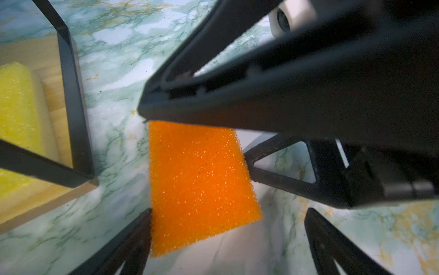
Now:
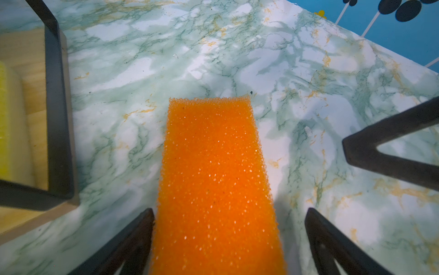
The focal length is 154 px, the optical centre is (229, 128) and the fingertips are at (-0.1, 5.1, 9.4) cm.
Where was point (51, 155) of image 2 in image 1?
[73, 145]
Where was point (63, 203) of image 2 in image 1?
[86, 182]
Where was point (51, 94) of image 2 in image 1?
[68, 94]
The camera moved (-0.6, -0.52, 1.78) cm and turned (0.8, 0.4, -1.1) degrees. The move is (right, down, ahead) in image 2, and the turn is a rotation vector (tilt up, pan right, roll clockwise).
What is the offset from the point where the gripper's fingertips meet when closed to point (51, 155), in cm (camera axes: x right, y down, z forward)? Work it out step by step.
In image 1: (73, 145)
Lens distortion: small
Without the rotation = (73, 145) rotated by (-0.8, -0.4, 1.1) degrees = (70, 144)
Parallax in x = 70 - 51 = 19 px
Pixels from centre = 70 - 229 = -159 px
Depth = (focal length * move right - pixels from centre * move ahead) / parallax = (154 * (-0.6) - (-159) * 1.78) / 19 = (-92.4 - (-283.02)) / 19 = 190.62 / 19 = 10.0 cm
Right of the camera = (x - centre x) * depth / focal length = (51 - 229) * 10.0 / 154 = -11.6 cm
Down from the camera = (y - centre y) * depth / focal length = (155 - 128) * 10.0 / 154 = 1.8 cm
From the fingertips = (right, down, depth) - fingertips = (-11.6, 1.8, 10.0) - (-0.1, 5.1, 9.4) = (-11.5, -3.3, 0.6) cm
Between the fingers? no
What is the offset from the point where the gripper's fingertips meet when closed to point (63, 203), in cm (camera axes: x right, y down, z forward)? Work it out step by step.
In image 1: (86, 182)
Lens distortion: small
Without the rotation = (86, 182) rotated by (-0.8, -0.4, 1.1) degrees = (82, 182)
Parallax in y = 182 - 203 = -21 px
Pixels from centre = 182 - 128 = 54 px
Depth = (focal length * move down - pixels from centre * move ahead) / parallax = (154 * (-0.52) - 54 * 1.78) / (-21) = (-80.08 - 96.12) / (-21) = -176.2 / (-21) = 8.4 cm
Right of the camera: about -9.0 cm
Down from the camera: about 3.8 cm
From the fingertips = (right, down, depth) - fingertips = (-9.0, 3.8, 8.4) - (-0.1, 5.1, 9.4) = (-8.9, -1.3, -1.0) cm
Between the fingers? no
